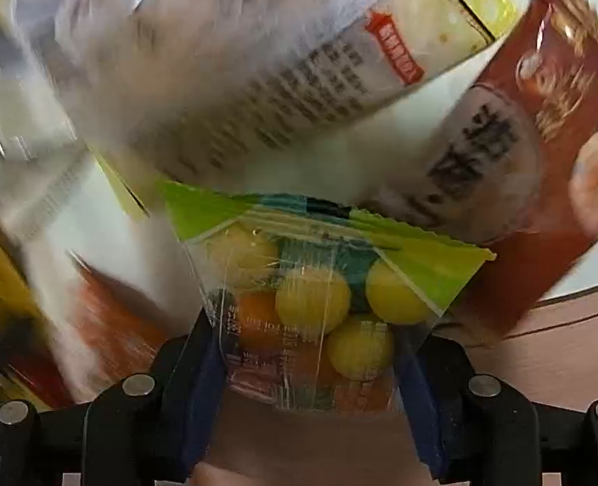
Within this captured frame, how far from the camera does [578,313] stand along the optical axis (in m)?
0.119

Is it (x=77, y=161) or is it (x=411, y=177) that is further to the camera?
(x=77, y=161)

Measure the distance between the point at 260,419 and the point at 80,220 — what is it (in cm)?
9.6

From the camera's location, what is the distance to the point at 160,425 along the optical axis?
0.224 ft

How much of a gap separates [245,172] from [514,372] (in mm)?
109

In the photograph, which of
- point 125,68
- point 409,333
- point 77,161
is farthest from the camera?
point 77,161

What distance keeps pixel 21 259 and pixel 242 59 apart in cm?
12.7

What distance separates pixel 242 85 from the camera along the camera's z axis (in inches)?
3.70

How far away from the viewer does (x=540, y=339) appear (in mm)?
125

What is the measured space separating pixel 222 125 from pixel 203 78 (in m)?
0.013

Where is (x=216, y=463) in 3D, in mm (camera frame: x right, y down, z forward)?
(-36, 98, 173)

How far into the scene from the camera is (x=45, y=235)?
0.143m

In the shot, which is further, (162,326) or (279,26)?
(162,326)

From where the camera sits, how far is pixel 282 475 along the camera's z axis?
167mm

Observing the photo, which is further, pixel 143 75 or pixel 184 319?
pixel 184 319

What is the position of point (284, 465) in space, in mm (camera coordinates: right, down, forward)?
(-6, 92, 163)

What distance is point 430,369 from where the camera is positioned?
0.080 m

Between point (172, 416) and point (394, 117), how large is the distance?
8.1 centimetres

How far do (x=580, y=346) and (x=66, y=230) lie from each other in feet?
0.599

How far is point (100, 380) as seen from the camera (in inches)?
6.25

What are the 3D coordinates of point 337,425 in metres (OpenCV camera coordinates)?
(0.013, 0.065, 0.146)

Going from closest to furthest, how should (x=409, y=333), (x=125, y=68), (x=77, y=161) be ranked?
(x=409, y=333) → (x=125, y=68) → (x=77, y=161)

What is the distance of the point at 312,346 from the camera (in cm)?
8.6
